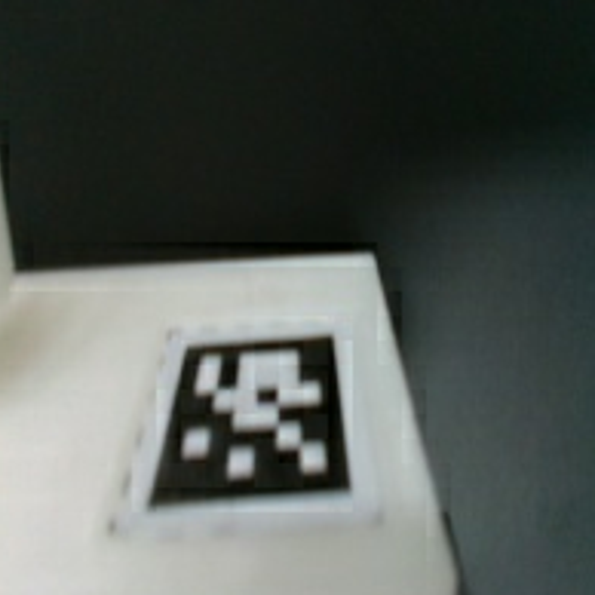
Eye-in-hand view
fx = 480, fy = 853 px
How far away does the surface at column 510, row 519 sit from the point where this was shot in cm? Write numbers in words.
ten centimetres
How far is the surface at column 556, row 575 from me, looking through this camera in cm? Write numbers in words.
eleven centimetres
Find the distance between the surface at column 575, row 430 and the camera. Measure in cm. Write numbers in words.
ten centimetres
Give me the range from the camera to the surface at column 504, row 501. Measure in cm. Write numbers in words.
ten centimetres
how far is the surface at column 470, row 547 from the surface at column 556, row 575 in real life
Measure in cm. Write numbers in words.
two centimetres
